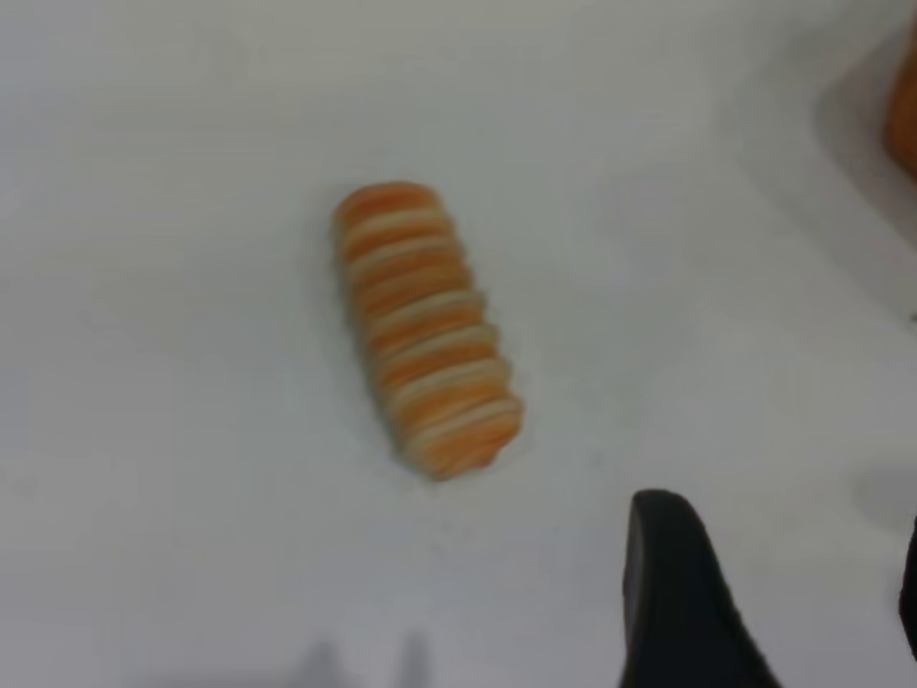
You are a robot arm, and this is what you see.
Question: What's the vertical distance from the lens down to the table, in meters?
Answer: It's 0.402 metres up.

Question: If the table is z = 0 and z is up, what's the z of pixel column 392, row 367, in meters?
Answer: It's 0.032 metres up.

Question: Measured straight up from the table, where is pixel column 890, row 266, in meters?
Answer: It's 0.000 metres up.

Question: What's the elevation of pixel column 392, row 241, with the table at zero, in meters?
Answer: It's 0.041 metres up.

